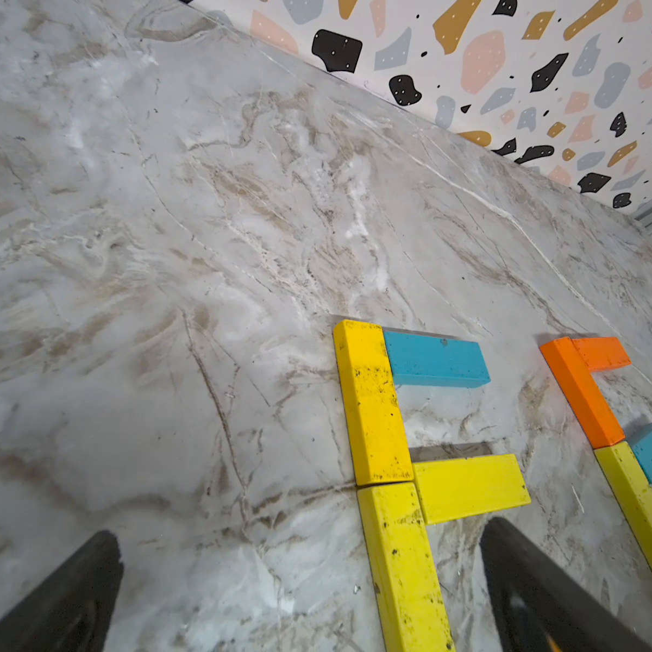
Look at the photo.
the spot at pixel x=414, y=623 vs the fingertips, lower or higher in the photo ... lower
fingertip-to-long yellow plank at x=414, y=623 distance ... 11.6 cm
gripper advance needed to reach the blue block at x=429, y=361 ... 14.8 cm
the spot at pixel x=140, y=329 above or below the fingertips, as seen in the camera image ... above
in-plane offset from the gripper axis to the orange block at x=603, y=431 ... right 25.7 cm, then down 10.9 cm
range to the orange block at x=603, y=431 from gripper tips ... 32.7 cm
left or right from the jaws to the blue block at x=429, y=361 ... right
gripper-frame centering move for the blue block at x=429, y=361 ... right 9.4 cm, then down 3.5 cm
